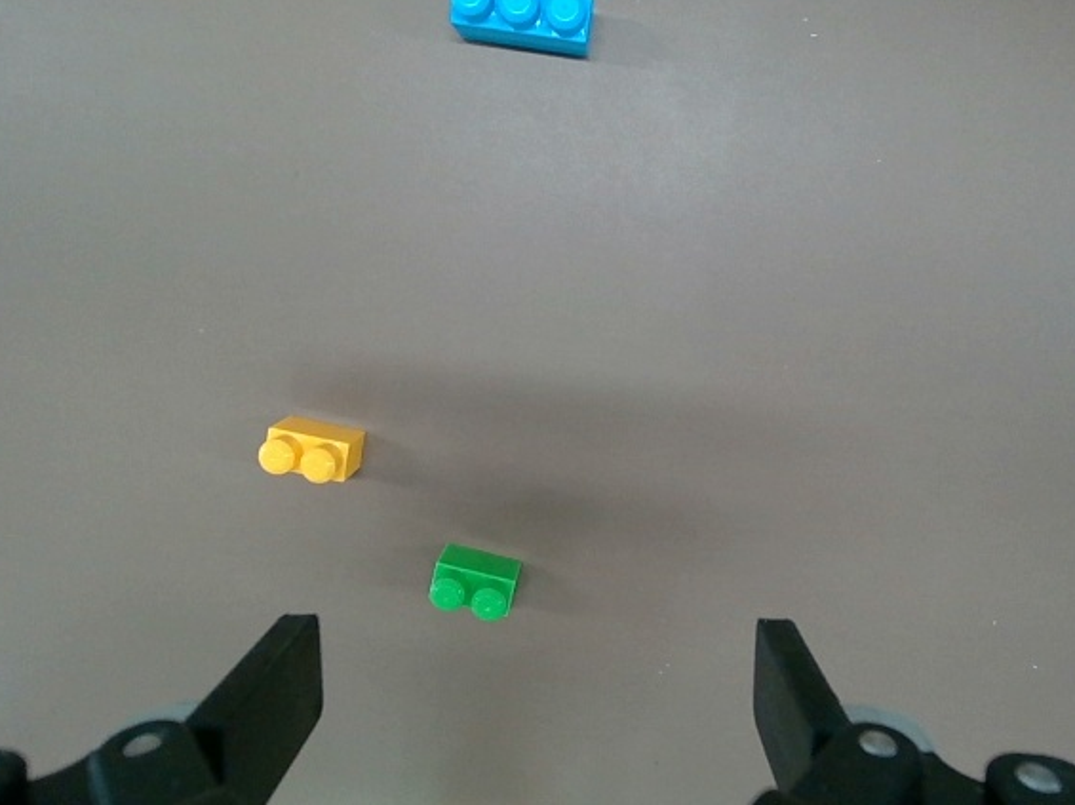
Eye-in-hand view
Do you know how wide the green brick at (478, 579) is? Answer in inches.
2.5
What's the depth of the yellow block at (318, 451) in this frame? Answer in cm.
53.8
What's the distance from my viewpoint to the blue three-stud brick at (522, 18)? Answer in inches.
19.3
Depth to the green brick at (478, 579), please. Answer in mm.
559
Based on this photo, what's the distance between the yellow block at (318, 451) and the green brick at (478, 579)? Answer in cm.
15.3
